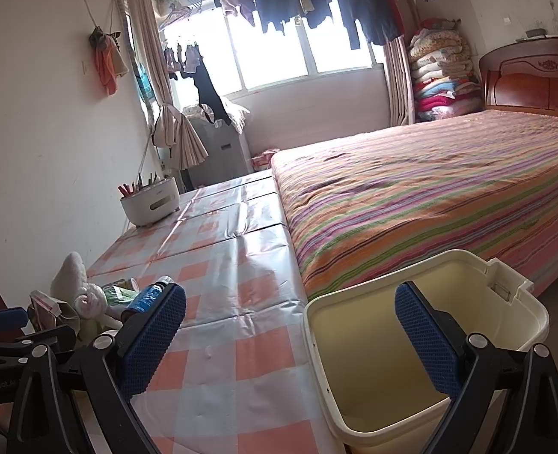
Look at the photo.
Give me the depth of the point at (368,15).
The depth is 5.9 ft.

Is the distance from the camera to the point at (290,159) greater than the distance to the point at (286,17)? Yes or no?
No

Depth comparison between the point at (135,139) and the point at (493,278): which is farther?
the point at (135,139)

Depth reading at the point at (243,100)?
Maybe 8.4 ft.

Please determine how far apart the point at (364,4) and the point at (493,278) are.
That's roughly 8.8 ft.

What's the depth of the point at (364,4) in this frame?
5.7 ft, roughly.

